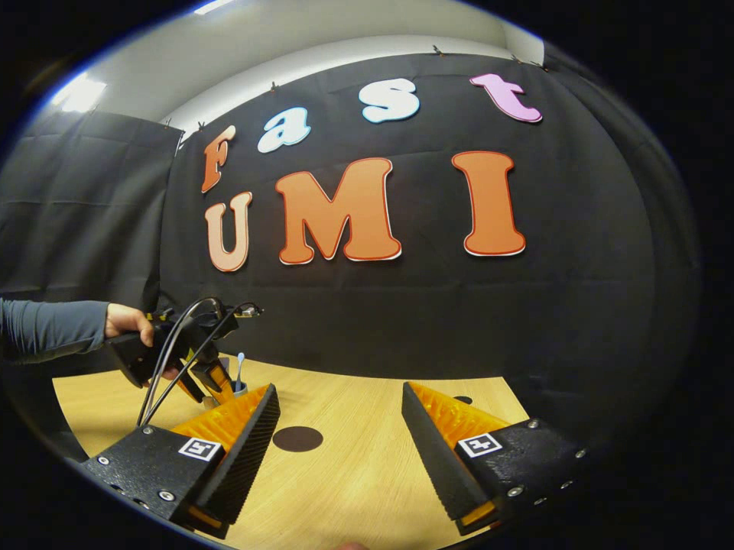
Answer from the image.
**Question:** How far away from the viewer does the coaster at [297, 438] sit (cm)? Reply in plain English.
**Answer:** About 32.8 cm.

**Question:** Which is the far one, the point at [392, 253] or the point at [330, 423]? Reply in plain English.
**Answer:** Probably the point at [392, 253].

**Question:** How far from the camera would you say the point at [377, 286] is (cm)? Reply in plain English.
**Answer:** It's roughly 62.3 cm from the lens.

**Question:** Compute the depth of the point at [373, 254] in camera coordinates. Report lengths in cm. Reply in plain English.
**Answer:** The camera is 61.5 cm from the point at [373, 254].

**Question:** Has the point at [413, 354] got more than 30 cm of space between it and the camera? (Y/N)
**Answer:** Y

